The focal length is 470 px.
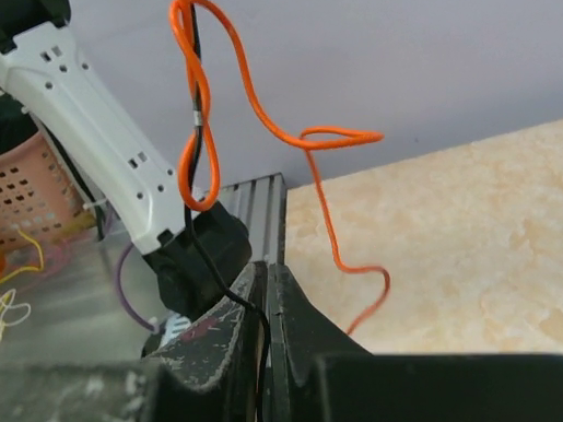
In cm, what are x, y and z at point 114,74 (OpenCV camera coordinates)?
(-23.9, -19.4, 67.1)

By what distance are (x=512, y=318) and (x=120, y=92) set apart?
57.9cm

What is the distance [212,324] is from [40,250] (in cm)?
74.7

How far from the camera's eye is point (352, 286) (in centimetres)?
50.3

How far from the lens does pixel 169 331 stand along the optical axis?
52.8cm

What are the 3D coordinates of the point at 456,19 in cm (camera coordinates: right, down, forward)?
(22.7, -24.8, 60.8)

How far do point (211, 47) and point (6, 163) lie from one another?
1.163 feet

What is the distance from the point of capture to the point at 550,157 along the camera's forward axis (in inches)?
22.39

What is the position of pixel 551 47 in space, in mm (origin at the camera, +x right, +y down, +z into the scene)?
(359, -217, 622)

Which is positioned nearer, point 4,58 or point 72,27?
point 4,58

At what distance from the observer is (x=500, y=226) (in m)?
0.51

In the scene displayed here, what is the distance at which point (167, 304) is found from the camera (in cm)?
43.8

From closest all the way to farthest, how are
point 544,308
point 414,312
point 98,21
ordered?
point 544,308
point 414,312
point 98,21

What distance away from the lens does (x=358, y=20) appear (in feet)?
2.01

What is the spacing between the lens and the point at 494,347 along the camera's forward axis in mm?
395

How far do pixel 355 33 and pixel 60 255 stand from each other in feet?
1.81

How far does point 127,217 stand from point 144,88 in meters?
0.35

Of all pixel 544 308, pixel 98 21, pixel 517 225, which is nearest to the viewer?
pixel 544 308

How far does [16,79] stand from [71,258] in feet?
1.39

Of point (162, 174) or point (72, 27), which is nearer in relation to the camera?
point (162, 174)

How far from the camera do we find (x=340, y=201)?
0.64 metres

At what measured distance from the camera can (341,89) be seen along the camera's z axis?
2.188 feet

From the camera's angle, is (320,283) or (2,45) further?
(320,283)
